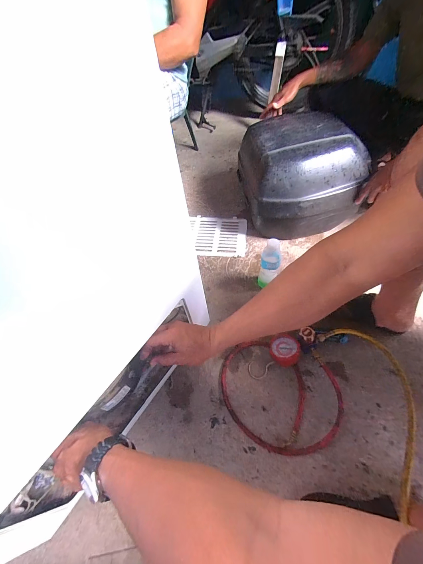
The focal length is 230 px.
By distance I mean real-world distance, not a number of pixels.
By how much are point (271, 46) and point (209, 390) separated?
1549 mm

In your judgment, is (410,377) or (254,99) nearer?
(410,377)

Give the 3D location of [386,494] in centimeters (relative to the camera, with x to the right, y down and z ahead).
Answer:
(33.9, 41.3, 45.0)

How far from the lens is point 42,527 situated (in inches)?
15.01

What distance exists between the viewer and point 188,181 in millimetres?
1101

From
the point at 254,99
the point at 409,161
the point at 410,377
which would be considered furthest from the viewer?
the point at 254,99

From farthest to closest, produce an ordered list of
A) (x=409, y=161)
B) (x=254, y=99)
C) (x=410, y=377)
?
(x=254, y=99), (x=410, y=377), (x=409, y=161)

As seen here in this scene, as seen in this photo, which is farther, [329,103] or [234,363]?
[329,103]

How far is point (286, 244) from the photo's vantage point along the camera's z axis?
2.753ft

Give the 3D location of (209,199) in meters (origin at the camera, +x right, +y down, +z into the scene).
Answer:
(-0.008, -0.369, 1.037)

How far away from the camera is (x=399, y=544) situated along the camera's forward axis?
5.08 inches

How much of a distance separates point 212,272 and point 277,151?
40.7cm

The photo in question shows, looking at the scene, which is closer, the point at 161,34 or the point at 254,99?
the point at 161,34

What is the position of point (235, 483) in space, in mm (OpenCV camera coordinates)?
(23, 193, 221)

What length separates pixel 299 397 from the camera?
561 mm

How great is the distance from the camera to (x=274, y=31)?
1076 mm

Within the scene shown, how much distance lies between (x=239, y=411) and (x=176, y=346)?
0.28 meters

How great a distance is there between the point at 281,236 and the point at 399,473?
0.66 m

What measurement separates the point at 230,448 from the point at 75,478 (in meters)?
0.32

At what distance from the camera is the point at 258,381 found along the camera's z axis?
59.0cm

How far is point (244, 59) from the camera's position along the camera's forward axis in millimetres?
1150

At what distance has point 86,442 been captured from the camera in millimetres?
339

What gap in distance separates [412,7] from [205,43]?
0.81 m
